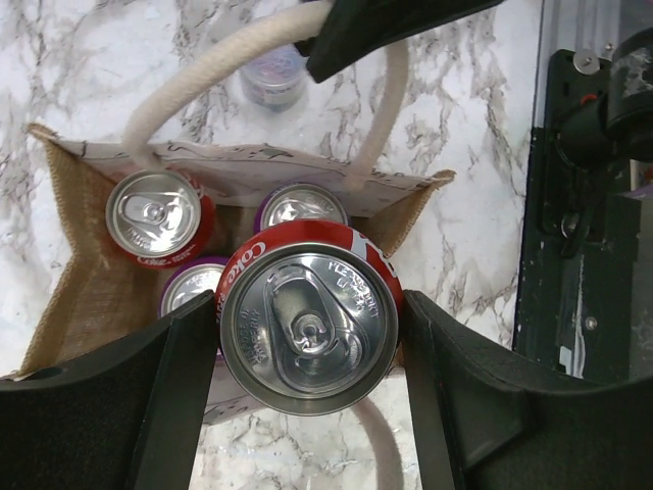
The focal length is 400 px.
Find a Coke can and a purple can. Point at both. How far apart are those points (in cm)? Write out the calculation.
Coke can: pixel (309, 295), depth: about 11.9 cm
Purple can: pixel (293, 201), depth: about 25.2 cm
Gap in the image plane: about 4.7 cm
Depth gap = 25.2 - 11.9 = 13.3 cm
Total distance = sqrt(gap in the image plane^2 + depth gap^2) = sqrt(4.7^2 + 13.3^2) = 14.1 cm
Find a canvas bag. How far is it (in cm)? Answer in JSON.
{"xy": [105, 296], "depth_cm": 24.1}
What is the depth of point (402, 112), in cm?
39.3
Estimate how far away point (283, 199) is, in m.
0.252
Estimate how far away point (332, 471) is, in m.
0.347
